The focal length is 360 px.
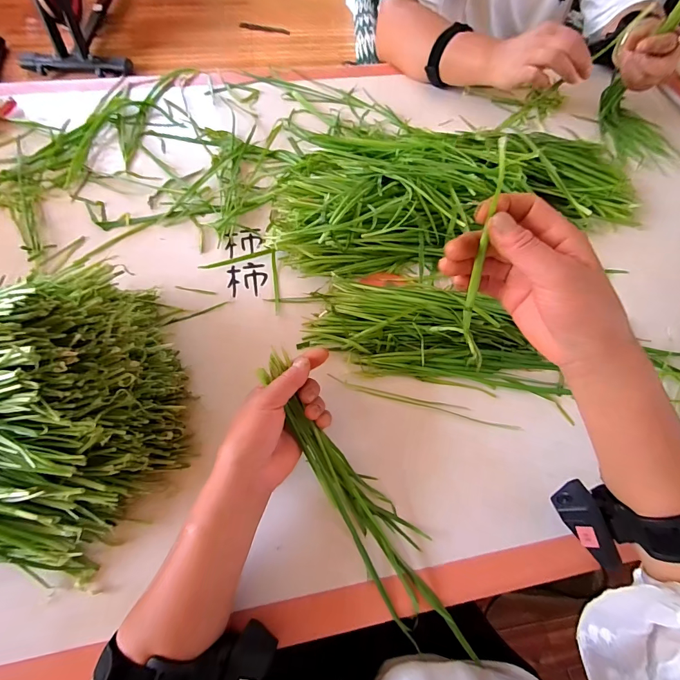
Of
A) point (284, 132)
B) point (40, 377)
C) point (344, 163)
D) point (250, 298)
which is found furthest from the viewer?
point (284, 132)

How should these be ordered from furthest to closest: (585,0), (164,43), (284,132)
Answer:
1. (164,43)
2. (585,0)
3. (284,132)

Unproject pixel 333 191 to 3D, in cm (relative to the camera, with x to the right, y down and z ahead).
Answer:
(-0.6, -17.6, 45.5)

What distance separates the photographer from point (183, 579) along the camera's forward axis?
0.258m

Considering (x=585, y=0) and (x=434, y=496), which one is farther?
(x=585, y=0)

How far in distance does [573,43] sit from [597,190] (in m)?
0.176

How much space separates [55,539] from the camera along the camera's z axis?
304 mm

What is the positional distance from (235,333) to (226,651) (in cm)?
28.8

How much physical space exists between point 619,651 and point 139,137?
78.4 cm

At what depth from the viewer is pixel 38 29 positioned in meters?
1.949

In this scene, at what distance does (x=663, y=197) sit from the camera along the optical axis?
1.709ft

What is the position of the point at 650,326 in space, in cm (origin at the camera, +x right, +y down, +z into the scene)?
(36.9, -1.4, 41.5)

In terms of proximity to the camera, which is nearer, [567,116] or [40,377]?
[40,377]

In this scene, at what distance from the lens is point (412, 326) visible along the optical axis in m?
0.391

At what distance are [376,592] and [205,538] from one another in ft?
0.515

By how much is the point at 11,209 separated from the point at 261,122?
34.9cm

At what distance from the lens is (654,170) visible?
540 millimetres

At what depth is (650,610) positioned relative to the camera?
226mm

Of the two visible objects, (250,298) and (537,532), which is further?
(250,298)

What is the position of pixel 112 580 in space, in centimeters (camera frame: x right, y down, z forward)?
(-19.6, 21.0, 31.2)

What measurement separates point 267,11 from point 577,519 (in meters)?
2.758

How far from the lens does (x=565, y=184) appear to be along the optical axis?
1.580 feet

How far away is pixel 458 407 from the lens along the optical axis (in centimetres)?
38.1
